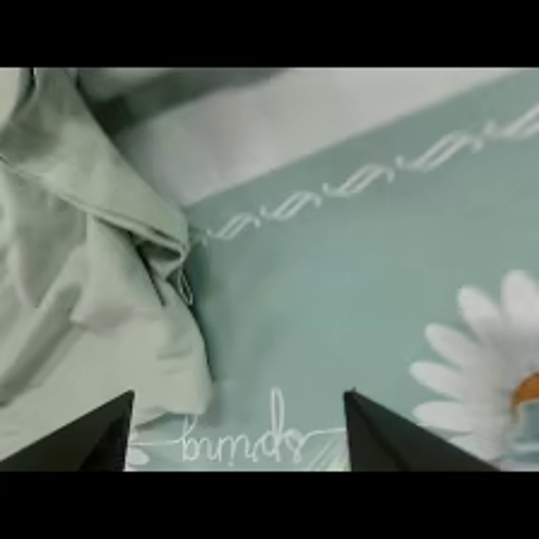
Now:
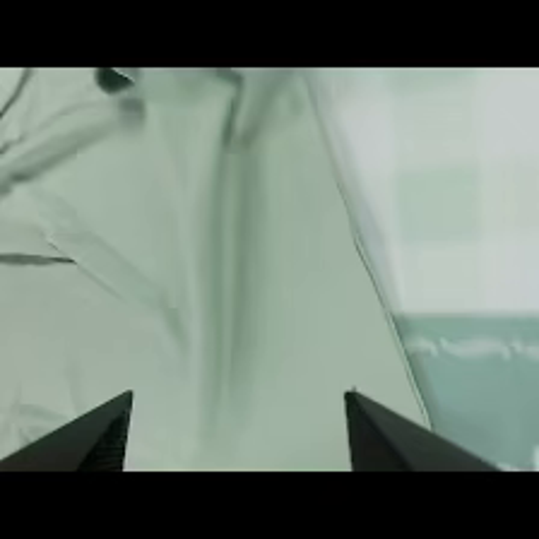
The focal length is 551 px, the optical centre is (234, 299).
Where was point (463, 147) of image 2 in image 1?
out of view
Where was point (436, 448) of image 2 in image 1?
on the gripper
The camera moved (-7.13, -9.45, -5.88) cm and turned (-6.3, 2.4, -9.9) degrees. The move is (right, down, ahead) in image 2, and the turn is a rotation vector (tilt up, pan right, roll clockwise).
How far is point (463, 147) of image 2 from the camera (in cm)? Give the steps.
Match in image 1: out of view, so can't triangulate
Depth ≈ 27.0 cm
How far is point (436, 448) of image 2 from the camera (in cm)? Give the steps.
Match in image 1: it moves with the camera, so can't triangulate
Depth ≈ 14.4 cm
